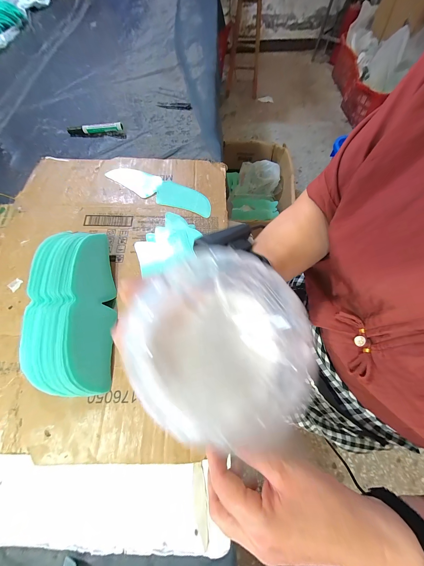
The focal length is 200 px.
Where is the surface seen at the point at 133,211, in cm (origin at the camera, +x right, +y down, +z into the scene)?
(-15.1, -13.9, 38.0)

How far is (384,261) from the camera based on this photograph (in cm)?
15.9

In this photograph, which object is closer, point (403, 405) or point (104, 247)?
point (403, 405)

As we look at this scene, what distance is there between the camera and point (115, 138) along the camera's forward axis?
48.7cm

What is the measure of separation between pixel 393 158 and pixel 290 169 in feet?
3.683

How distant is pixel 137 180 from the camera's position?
16.04 inches

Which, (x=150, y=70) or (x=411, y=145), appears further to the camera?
(x=150, y=70)

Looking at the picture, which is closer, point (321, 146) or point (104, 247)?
point (104, 247)

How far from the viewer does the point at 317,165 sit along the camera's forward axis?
141.7 cm

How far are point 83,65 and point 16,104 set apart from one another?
0.834 ft

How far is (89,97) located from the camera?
0.565 m

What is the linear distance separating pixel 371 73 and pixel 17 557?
231.6 centimetres

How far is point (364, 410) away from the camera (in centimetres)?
25.9

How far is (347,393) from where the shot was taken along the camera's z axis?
26.6cm

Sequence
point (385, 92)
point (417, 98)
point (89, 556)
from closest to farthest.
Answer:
point (417, 98) < point (89, 556) < point (385, 92)

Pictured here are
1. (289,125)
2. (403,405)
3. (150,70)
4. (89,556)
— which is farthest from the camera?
(289,125)

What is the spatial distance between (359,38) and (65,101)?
2.161 metres

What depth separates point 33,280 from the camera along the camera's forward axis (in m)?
0.283

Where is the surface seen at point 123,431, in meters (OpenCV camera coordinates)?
(-0.111, 0.186, 0.247)

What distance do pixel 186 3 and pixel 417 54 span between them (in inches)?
53.29

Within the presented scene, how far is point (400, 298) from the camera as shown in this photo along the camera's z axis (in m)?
0.154

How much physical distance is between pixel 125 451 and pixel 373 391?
28.1 centimetres

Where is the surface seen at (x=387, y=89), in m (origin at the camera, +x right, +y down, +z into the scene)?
(1.089, -1.198, 1.220)
